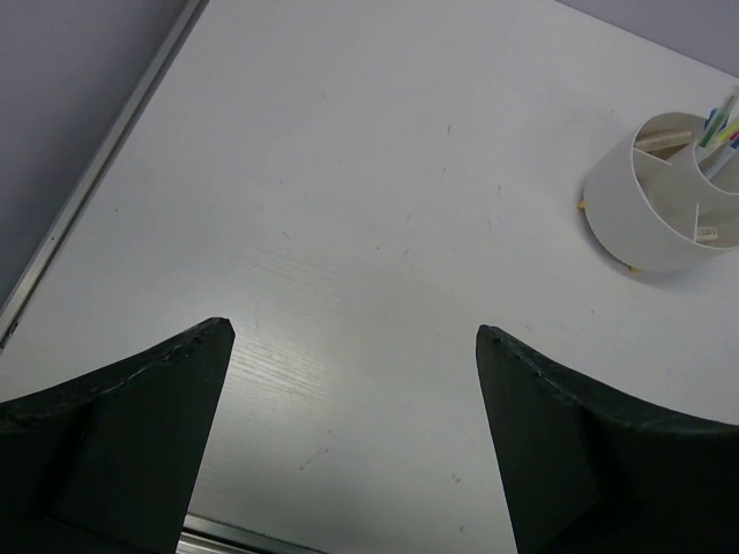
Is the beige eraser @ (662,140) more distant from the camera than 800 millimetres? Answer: No.
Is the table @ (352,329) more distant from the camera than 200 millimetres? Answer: Yes.
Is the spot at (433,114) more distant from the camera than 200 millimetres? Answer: Yes.
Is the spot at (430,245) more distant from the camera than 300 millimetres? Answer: Yes.
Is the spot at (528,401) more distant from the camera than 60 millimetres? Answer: Yes.
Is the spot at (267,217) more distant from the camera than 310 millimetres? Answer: Yes.
